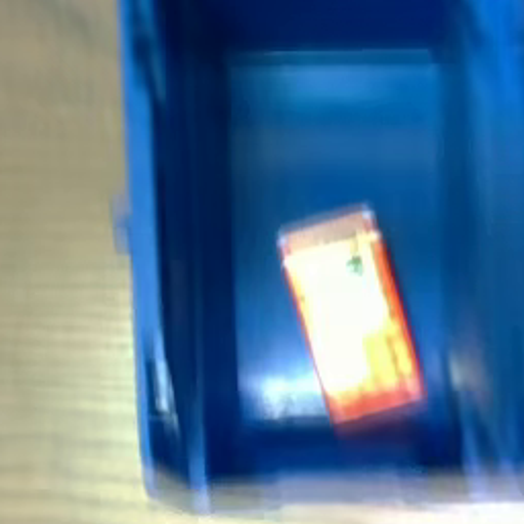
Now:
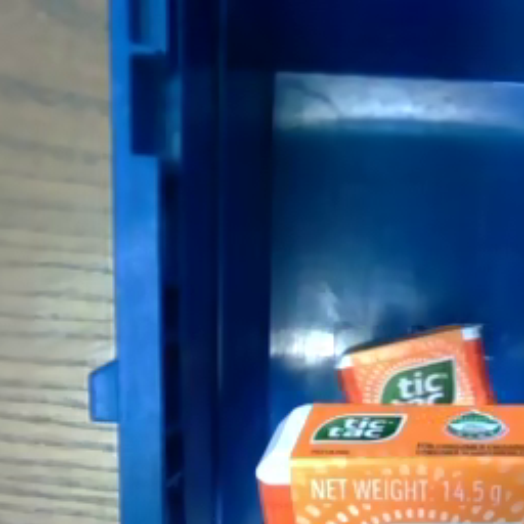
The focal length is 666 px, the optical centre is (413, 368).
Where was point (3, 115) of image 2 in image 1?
[41, 116]
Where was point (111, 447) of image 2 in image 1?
[124, 345]
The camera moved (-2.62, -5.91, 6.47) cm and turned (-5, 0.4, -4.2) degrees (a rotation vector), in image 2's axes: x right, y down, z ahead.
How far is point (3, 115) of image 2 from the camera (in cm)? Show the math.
Same point in image 1: (41, 116)
Lens distortion: small
Without the rotation = (41, 116) rotated by (5, -0.4, 4.2) degrees = (42, 18)
Disparity in y = 18 - 115 = -97 px
Pixels from centre = 18 - 368 = -350 px
Depth = (focal length * move down - pixels from centre * move ahead) / disparity = (666 * (-5.91) - (-350) * 6.47) / (-97) = (-3936.06 - (-2264.5)) / (-97) = -1671.56 / (-97) = 17.2 cm
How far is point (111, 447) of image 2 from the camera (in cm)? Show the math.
Same point in image 1: (124, 345)
Lens distortion: small
Without the rotation = (124, 345) rotated by (5, -0.4, 4.2) degrees = (121, 265)
Disparity in y = 265 - 447 = -182 px
Pixels from centre = 265 - 368 = -103 px
Depth = (focal length * move down - pixels from centre * move ahead) / disparity = (666 * (-5.91) - (-103) * 6.47) / (-182) = (-3936.06 - (-666.41)) / (-182) = -3269.65 / (-182) = 18.0 cm
